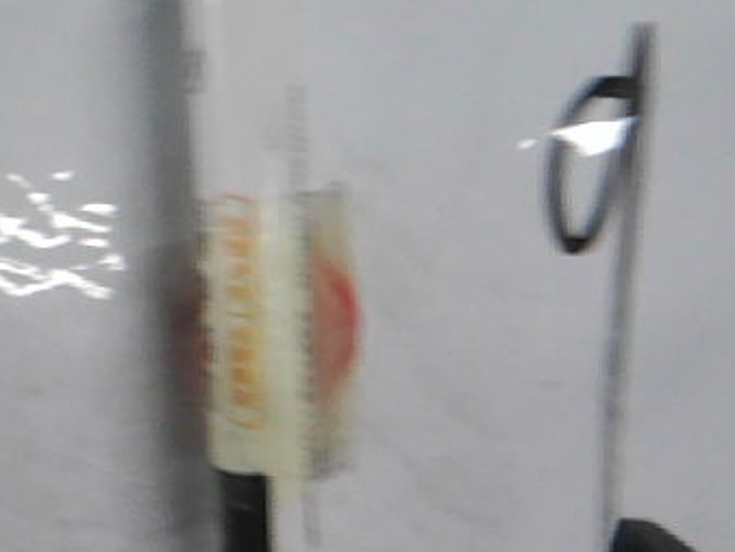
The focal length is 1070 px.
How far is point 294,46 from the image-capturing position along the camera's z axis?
0.491 feet

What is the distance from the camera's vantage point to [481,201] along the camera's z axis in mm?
195

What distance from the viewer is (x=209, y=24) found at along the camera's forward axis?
14.3cm

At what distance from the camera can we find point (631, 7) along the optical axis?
8.03 inches

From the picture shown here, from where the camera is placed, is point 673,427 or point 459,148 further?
point 673,427

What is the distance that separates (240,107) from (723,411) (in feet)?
0.47

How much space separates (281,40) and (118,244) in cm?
4.0

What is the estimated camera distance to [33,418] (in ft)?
0.51

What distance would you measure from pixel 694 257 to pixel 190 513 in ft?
0.38

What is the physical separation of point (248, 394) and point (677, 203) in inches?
4.23

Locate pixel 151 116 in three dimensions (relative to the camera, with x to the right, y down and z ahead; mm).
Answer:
(-32, -24, 158)

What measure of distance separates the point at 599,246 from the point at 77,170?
10.5 cm

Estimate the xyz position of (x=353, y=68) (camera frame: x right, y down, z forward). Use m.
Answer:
(-0.002, -0.034, 0.175)

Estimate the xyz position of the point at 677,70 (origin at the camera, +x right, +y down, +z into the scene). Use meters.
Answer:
(0.059, -0.039, 0.213)

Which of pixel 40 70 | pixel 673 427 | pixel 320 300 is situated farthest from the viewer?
pixel 673 427

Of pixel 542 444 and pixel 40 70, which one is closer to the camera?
pixel 40 70

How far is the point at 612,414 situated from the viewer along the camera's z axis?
223mm

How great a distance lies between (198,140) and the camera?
0.15 m

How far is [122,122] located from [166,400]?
44mm

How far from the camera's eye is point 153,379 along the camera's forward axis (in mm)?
166

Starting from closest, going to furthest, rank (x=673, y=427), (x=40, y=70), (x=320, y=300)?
1. (x=40, y=70)
2. (x=320, y=300)
3. (x=673, y=427)

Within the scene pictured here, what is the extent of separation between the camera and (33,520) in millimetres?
159

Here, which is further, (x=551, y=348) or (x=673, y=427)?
(x=673, y=427)
